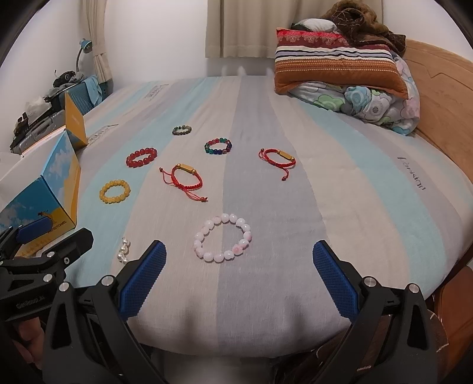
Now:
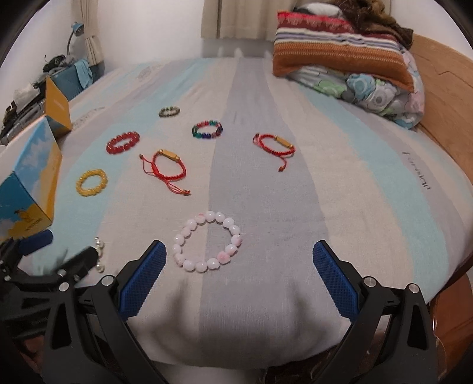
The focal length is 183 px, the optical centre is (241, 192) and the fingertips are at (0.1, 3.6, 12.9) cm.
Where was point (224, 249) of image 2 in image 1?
[238, 243]
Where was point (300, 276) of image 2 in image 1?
[303, 268]
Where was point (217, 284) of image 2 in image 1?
[232, 272]
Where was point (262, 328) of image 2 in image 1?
[270, 313]
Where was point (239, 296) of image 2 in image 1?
[251, 283]
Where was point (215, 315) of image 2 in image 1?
[230, 300]
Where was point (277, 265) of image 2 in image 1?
[282, 258]
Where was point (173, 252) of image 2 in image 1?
[194, 246]
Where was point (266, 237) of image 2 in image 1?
[272, 234]
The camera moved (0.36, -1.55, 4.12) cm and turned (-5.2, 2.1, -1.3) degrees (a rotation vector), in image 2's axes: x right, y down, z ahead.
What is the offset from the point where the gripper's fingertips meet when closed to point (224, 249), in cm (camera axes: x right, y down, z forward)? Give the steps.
In image 1: (238, 243)
Lens distortion: small
Corrected for the turn = (238, 243) rotated by (5.2, -2.1, 1.3) degrees = (230, 225)
Disparity in y = 225 − 249 = -24 px
Pixels from centre = 225 − 192 = 33 px
Depth = (focal length × move down − pixels from centre × move ahead) / disparity = (183 × (-1.55) − 33 × 4.12) / (-24) = (-283.65 − 135.96) / (-24) = -419.61 / (-24) = 17.5 cm
Right of the camera ≈ -1.7 cm
Down from the camera ≈ 5.7 cm
Offset = (right, down, depth) − fingertips = (-1.7, 5.7, 17.5) − (0.1, 3.6, 12.9) = (-1.8, 2.1, 4.6) cm
Between the fingers? no
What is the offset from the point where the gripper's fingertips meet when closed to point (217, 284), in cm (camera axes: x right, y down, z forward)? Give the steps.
In image 1: (232, 272)
Lens distortion: too large to triangulate
Depth by eye ≈ 15.9 cm
Right of the camera ≈ -2.3 cm
Down from the camera ≈ 8.8 cm
Offset = (right, down, depth) − fingertips = (-2.3, 8.8, 15.9) − (0.1, 3.6, 12.9) = (-2.4, 5.2, 3.0) cm
Between the fingers? no
